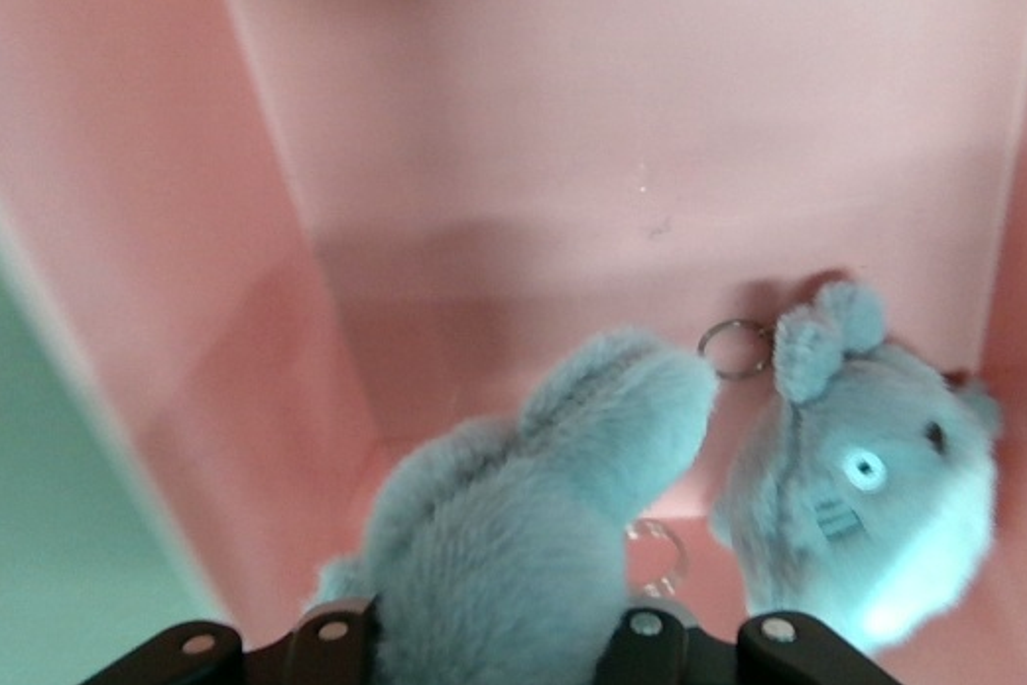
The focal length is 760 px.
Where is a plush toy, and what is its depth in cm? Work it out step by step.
Pixel: (852, 512)
Endpoints: (757, 432), (993, 514)
Size in the image = sqrt((993 - 757)^2 + (514 - 432)^2) = 250 px
Actual size ≈ 6.5 cm
Depth = focal length * actual size / size in the image = 760 * 6.5 / 250 = 19.8 cm
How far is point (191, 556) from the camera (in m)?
0.193
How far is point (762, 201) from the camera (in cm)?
23.0
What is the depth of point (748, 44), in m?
0.207
